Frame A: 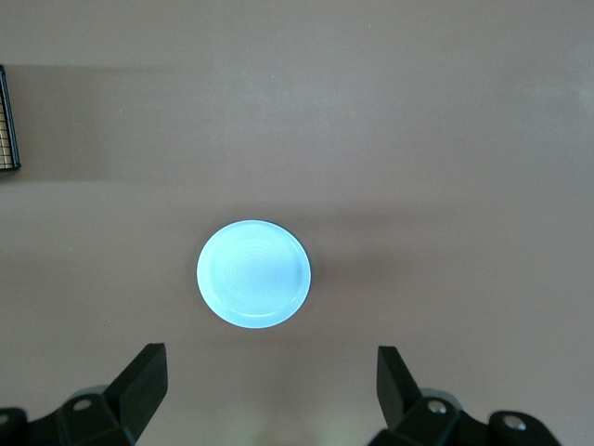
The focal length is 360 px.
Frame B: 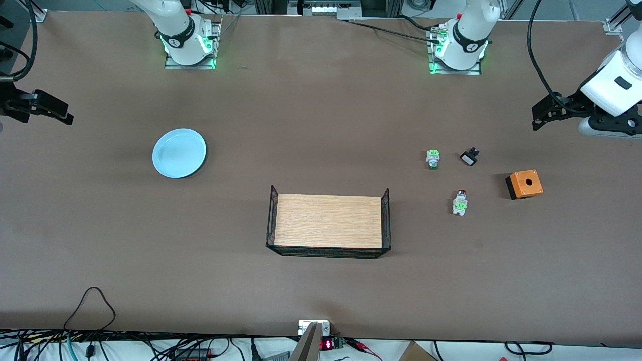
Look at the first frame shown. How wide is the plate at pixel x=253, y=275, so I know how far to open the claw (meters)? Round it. 0.19 m
